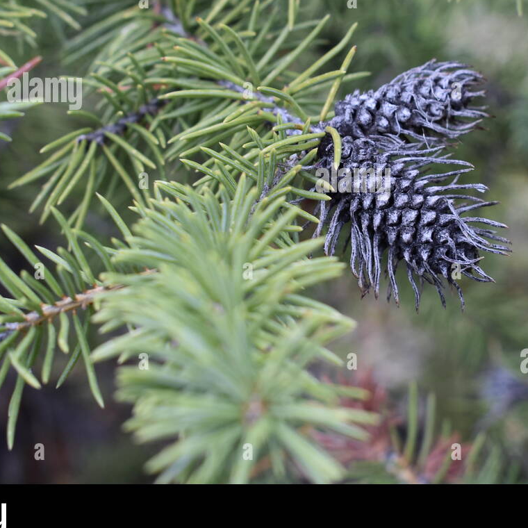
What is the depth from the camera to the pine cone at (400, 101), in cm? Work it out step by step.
Edge pixels: (341, 136), (483, 77)
True span parallel to the image plane: about 3.4 cm
Span in pixels = sqrt((483 - 341)^2 + (136 - 77)^2) = 154 px
Focal length: about 2910 px
Distance from the camera = focal length * true span / span in pixels = 2910 * 3.4 / 154 = 64.2 cm
